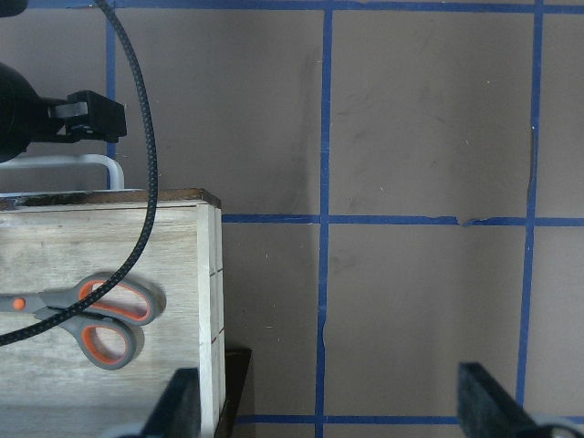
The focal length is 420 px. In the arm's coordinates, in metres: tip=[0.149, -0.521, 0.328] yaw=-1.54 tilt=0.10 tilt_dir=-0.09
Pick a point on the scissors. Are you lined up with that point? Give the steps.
Scissors: at (106, 330)
Spot straight below the gripper: (304, 268)
Offset right in the picture ≈ -0.177 m
Offset up in the picture ≈ -0.036 m
Picture right, in the arm's axes = (cos(yaw), sin(yaw)) = (cos(-1.54), sin(-1.54)) = (0.031, -1.000)
Picture up, in the arm's axes = (-sin(yaw), cos(yaw)) = (1.000, 0.031)
Move = offset right * picture right + offset up * picture up = -0.177 * (0.031, -1.000) + (-0.036) * (1.000, 0.031) = (-0.041, 0.176) m
New position = tip + move = (0.149, -0.521) + (-0.041, 0.176) = (0.108, -0.345) m
Distance to move = sqrt((-0.041)^2 + 0.176^2) = 0.181 m
Lined up (within 0.02 m)? 0.181 >= 0.02, so no
